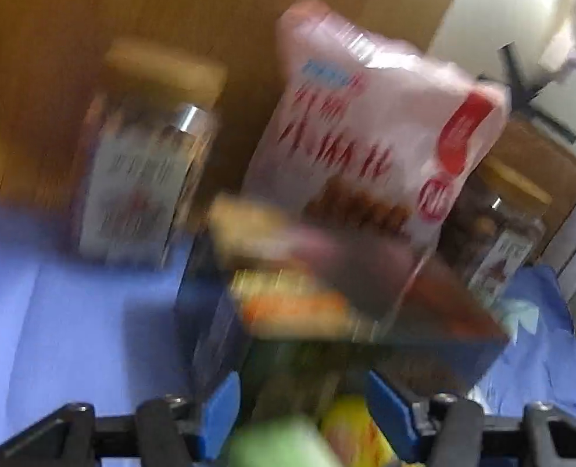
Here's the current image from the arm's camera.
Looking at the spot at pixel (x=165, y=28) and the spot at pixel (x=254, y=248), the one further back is the spot at pixel (x=165, y=28).
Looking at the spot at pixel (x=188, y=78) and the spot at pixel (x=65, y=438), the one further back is the spot at pixel (x=188, y=78).
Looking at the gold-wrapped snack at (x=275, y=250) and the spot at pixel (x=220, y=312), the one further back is the gold-wrapped snack at (x=275, y=250).
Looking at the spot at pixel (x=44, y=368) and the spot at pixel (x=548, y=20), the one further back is the spot at pixel (x=548, y=20).
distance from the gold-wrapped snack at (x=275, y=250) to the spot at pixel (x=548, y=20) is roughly 43.9cm
